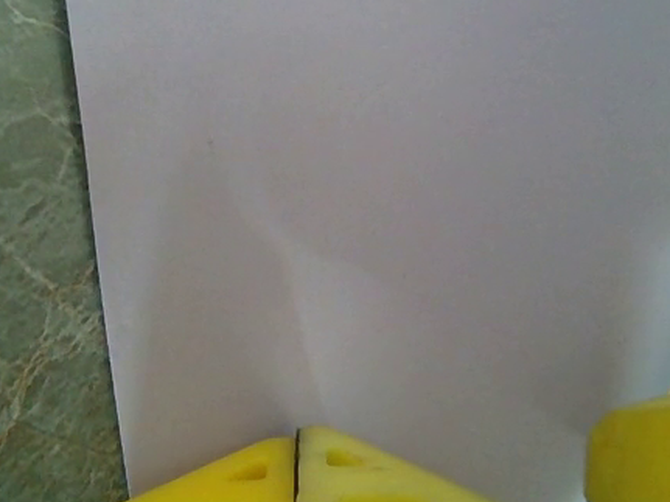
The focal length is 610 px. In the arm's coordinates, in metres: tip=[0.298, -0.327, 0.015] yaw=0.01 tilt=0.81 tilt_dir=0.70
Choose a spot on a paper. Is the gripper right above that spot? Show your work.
Paper: pixel (425, 120)
Going straight down, the gripper lands at: (298, 460)
Offset right in the picture ~ 0.029 m
Offset up in the picture ~ 0.057 m
Picture right, in the arm's axes = (cos(yaw), sin(yaw)) = (cos(0.01), sin(0.01)) = (1.000, 0.010)
Picture up, in the arm's axes = (-sin(yaw), cos(yaw)) = (-0.010, 1.000)
Move = offset right * picture right + offset up * picture up = 0.029 * (1.000, 0.010) + 0.057 * (-0.010, 1.000) = (0.028, 0.057) m
Goal = tip + move = (0.298, -0.327) + (0.028, 0.057) = (0.326, -0.270) m
Length of the move = sqrt(0.028**2 + 0.057**2) = 0.064 m
Lined up (within 0.02 m)? 0.064 >= 0.02, so no
